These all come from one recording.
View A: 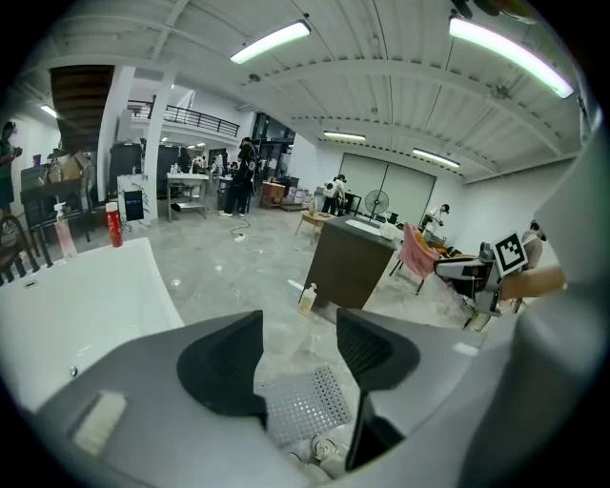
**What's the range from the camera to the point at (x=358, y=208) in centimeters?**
493 cm.

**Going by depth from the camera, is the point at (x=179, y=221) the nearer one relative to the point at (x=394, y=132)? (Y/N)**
Y.

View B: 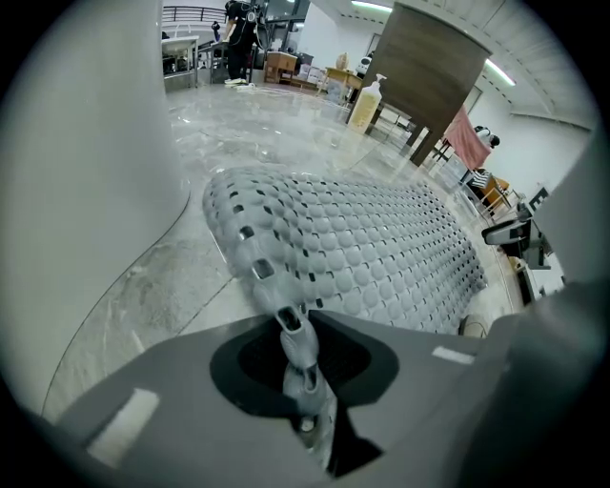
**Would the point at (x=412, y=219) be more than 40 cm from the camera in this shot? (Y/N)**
N.

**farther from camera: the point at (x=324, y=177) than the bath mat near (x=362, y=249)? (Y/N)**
Y.

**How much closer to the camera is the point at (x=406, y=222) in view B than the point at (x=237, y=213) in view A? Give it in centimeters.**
287 cm.

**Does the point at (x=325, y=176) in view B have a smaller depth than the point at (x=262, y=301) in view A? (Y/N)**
Y.

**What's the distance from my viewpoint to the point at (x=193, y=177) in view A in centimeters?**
202 cm.

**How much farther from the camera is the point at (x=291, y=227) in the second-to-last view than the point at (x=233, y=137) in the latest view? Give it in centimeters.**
286 cm.

